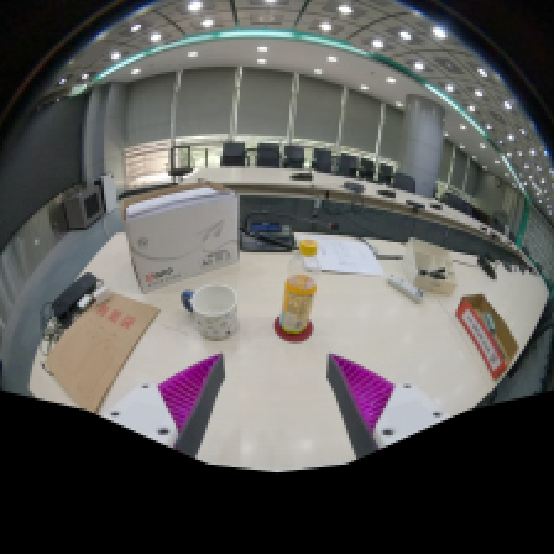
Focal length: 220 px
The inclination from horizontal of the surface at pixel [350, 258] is 3°.
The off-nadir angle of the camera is 53°.
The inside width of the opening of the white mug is 8.8 cm.
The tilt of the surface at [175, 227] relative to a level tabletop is 90°.
